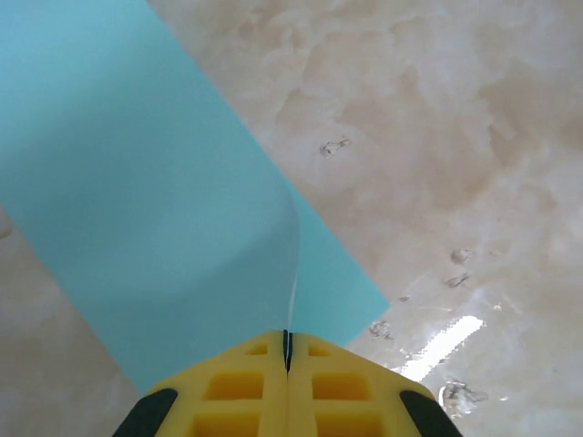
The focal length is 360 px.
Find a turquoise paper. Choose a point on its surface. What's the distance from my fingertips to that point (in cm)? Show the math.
Where the fingertips would meet: pixel (288, 352), depth ≈ 9.4 cm
Turquoise paper: pixel (138, 187), depth ≈ 15.0 cm
Ahead = object depth - fingertip depth = 15.0 - 9.4 = 5.6 cm
Right of the fingertips ≈ -6.2 cm
Down from the fingertips ≈ -4.9 cm
Distance = √(ahead² + right² + down²) = √(5.6² + (-6.2)² + (-4.9)²) = 9.7 cm
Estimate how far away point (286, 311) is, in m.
0.144
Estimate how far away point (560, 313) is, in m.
0.149
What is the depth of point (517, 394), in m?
0.143
